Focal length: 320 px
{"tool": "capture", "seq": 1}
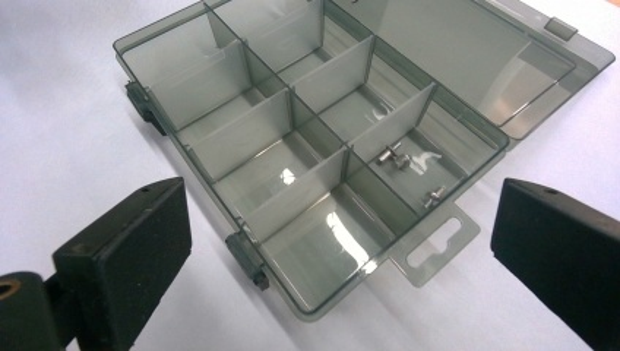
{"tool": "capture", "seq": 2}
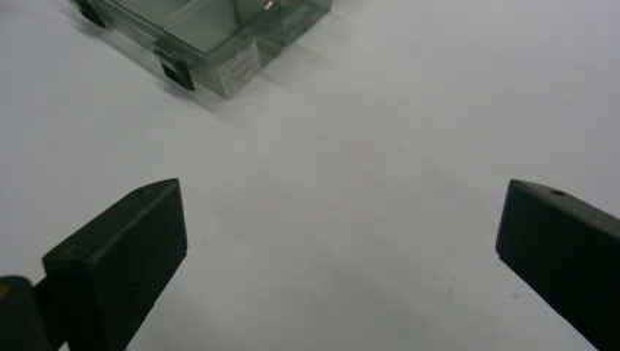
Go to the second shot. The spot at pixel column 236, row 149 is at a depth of 204 millimeters.
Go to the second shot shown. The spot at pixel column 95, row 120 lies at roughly 223 millimeters from the camera.
